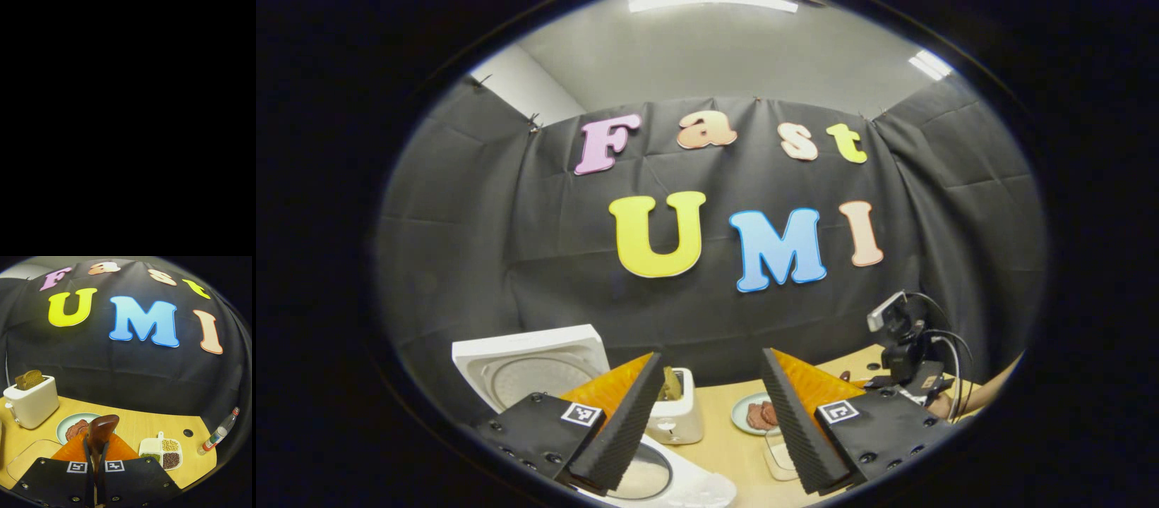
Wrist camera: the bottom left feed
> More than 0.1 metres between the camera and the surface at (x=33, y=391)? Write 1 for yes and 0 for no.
1
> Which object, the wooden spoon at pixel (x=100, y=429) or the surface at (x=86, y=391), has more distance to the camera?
surface at (x=86, y=391)
